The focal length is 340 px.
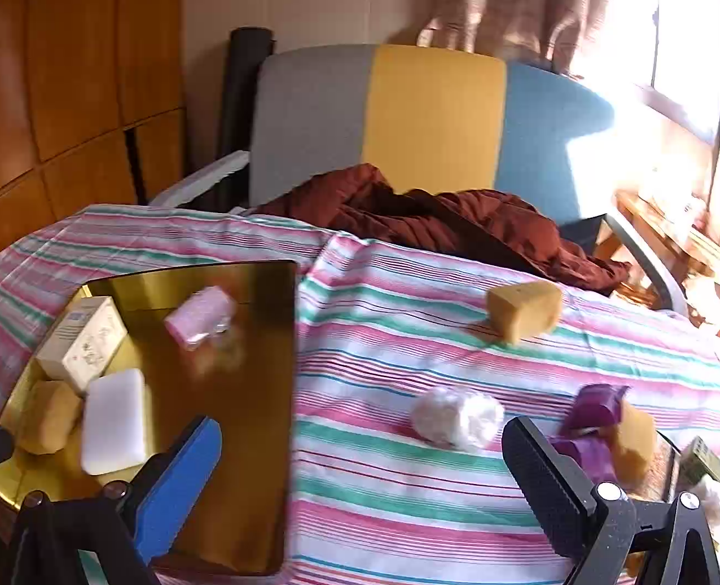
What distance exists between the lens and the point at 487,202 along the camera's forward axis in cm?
56.1

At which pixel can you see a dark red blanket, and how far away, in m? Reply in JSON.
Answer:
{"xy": [433, 214], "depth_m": 0.564}

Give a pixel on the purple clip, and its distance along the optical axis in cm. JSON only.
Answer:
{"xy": [596, 408], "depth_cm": 21.9}

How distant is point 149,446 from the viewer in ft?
0.699

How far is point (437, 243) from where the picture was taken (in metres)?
0.550

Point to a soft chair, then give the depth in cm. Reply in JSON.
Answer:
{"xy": [417, 121], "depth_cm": 84.9}

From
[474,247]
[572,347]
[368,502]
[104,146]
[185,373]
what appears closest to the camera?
[368,502]

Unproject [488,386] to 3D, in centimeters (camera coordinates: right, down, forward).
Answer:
(11.7, 8.5, 28.4)

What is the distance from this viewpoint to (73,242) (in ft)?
1.679

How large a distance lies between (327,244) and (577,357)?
34.5 cm

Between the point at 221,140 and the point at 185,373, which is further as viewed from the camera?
the point at 221,140

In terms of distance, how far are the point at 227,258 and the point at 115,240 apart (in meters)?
0.284

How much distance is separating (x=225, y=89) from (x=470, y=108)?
832mm

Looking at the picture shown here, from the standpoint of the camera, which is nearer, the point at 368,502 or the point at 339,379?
the point at 368,502

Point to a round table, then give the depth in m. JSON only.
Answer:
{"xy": [472, 511], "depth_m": 0.190}

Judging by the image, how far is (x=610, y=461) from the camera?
0.610 ft

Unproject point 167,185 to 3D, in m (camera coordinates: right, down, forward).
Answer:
(-0.803, -0.465, 1.209)

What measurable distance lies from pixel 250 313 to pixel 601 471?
35.8cm

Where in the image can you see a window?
(686, 17)

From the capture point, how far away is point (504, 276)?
429 millimetres

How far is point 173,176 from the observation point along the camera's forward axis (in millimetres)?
1235

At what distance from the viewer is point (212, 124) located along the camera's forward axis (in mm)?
1230
